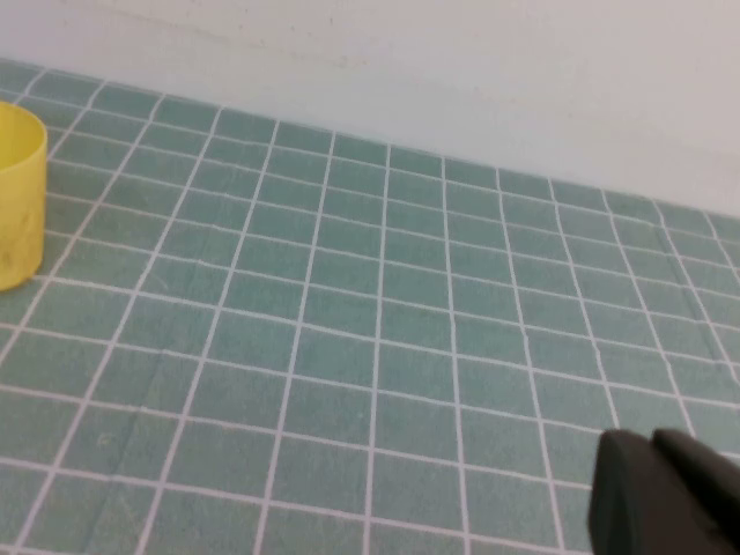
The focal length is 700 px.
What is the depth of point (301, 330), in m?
0.439
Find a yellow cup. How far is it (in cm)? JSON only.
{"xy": [21, 130], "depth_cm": 39.9}
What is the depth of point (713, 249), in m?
0.629
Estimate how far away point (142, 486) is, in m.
0.338
